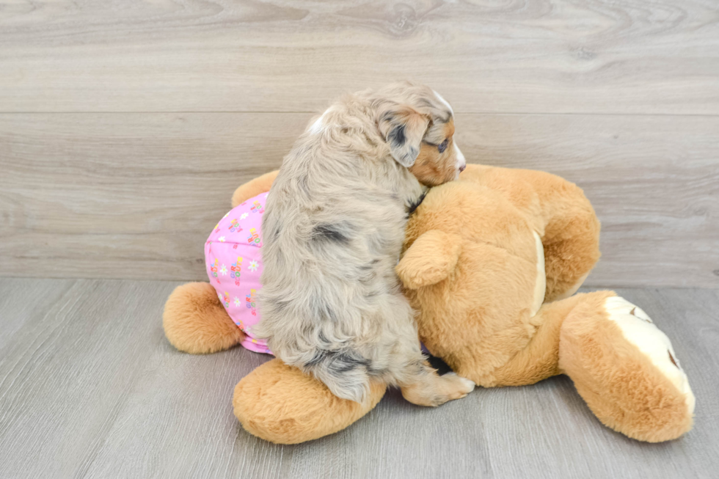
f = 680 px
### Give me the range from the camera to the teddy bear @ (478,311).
Roughly 59.4 centimetres.

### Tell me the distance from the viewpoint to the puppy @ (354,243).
It's about 56.2 centimetres away.

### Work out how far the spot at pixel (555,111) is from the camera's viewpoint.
Estimated at 71.9 centimetres.

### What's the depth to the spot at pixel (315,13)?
Roughly 69.9 centimetres.

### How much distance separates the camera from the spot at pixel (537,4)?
It's about 67.8 centimetres away.

